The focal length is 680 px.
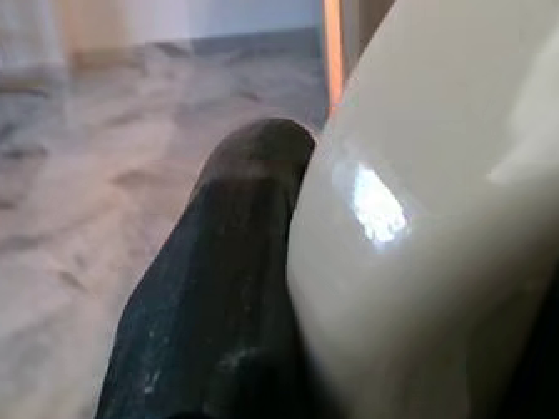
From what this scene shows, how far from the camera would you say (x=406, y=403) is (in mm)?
66

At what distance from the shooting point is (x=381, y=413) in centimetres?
6.6

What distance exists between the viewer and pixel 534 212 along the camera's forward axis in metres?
0.063

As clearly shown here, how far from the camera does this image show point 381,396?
0.064 meters
